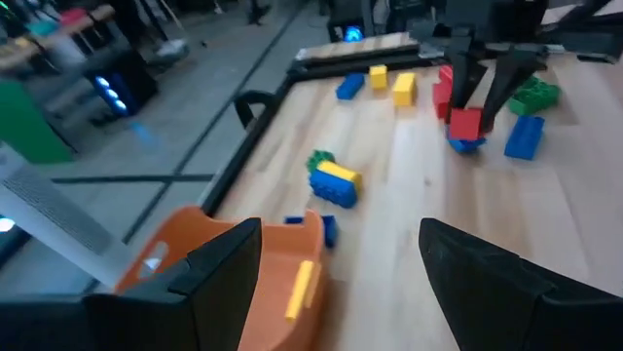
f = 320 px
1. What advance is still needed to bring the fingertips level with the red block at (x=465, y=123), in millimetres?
approximately 234mm
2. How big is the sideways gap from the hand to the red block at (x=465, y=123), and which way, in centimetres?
14.8cm right
